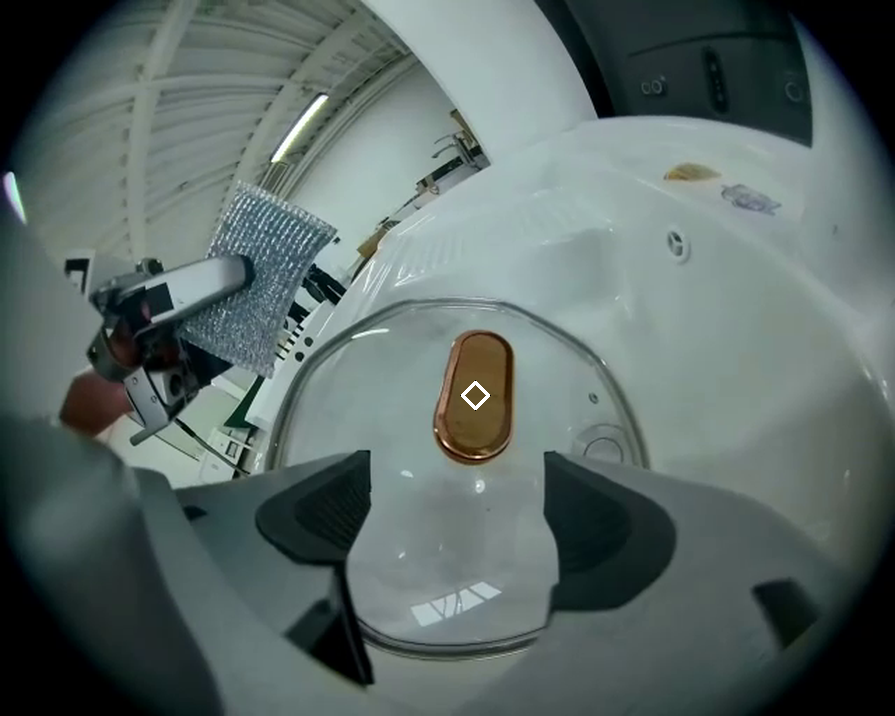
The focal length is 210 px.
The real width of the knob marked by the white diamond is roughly 3.5 cm.
